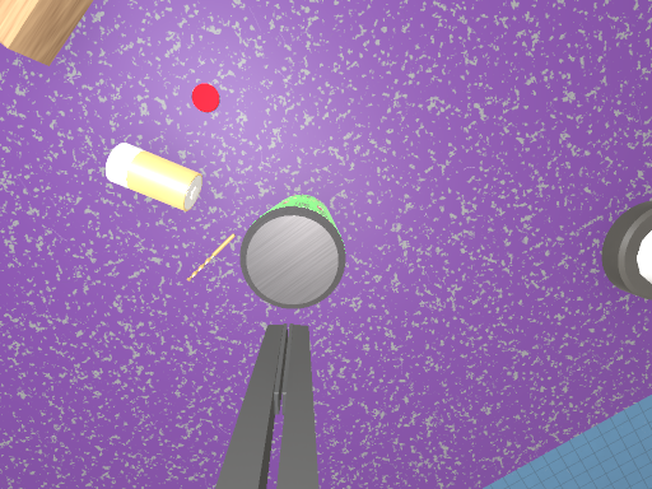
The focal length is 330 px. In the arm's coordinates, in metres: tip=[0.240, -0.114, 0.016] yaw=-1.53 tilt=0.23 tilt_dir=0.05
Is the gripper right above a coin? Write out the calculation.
Coin: pixel (205, 97)
Where the gripper would land: (295, 286)
Offset right in the picture ≈ -0.082 m
Offset up in the picture ≈ 0.113 m
Picture right, in the arm's axes = (cos(yaw), sin(yaw)) = (cos(-1.53), sin(-1.53)) = (0.041, -0.999)
Picture up, in the arm's axes = (-sin(yaw), cos(yaw)) = (0.999, 0.041)
Move = offset right × picture right + offset up × picture up = -0.082 × (0.041, -0.999) + 0.113 × (0.999, 0.041) = (0.110, 0.087) m
Target = tip + move = (0.240, -0.114) + (0.110, 0.087) = (0.350, -0.027) m
Length of the move = √(0.110² + 0.087²) = 0.140 m
Lined up (within 0.02 m)? 0.140 ≥ 0.02, so no
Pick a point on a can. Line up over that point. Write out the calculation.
Can: pixel (293, 254)
Where the gripper would land: (295, 286)
Offset right in the picture ≈ -0.001 m
Offset up in the picture ≈ 0.016 m
Picture right, in the arm's axes = (cos(yaw), sin(yaw)) = (cos(-1.53), sin(-1.53)) = (0.041, -0.999)
Picture up, in the arm's axes = (-sin(yaw), cos(yaw)) = (0.999, 0.041)
Move = offset right × picture right + offset up × picture up = -0.001 × (0.041, -0.999) + 0.016 × (0.999, 0.041) = (0.016, 0.002) m
Target = tip + move = (0.240, -0.114) + (0.016, 0.002) = (0.256, -0.112) m
Length of the move = √(0.016² + 0.002²) = 0.016 m
Lined up before the move (within 0.02 m)? 0.016 < 0.02, so yes
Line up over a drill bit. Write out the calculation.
Drill bit: pixel (214, 254)
Where the gripper would land: (295, 286)
Offset right in the picture ≈ -0.078 m
Offset up in the picture ≈ -0.016 m (as if seen from straight overhead; perspective puts the point's pixel above the landing spot)
Picture right, in the arm's axes = (cos(yaw), sin(yaw)) = (cos(-1.53), sin(-1.53)) = (0.041, -0.999)
Picture up, in the arm's axes = (-sin(yaw), cos(yaw)) = (0.999, 0.041)
Move = offset right × picture right + offset up × picture up = -0.078 × (0.041, -0.999) + (-0.016) × (0.999, 0.041) = (-0.019, 0.077) m
Target = tip + move = (0.240, -0.114) + (-0.019, 0.077) = (0.221, -0.037) m
Length of the move = √((-0.019)² + 0.077²) = 0.079 m
Lined up before the move (within 0.02 m)? 0.079 ≥ 0.02, so no
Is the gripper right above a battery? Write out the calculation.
Battery: pixel (153, 176)
Where the gripper would land: (295, 286)
Offset right in the picture ≈ -0.113 m
Offset up in the picture ≈ 0.050 m
Picture right, in the arm's axes = (cos(yaw), sin(yaw)) = (cos(-1.53), sin(-1.53)) = (0.041, -0.999)
Picture up, in the arm's axes = (-sin(yaw), cos(yaw)) = (0.999, 0.041)
Move = offset right × picture right + offset up × picture up = -0.113 × (0.041, -0.999) + 0.050 × (0.999, 0.041) = (0.045, 0.115) m
Target = tip + move = (0.240, -0.114) + (0.045, 0.115) = (0.285, 0.001) m
Length of the move = √(0.045² + 0.115²) = 0.123 m
Lined up (within 0.02 m)? 0.123 ≥ 0.02, so no
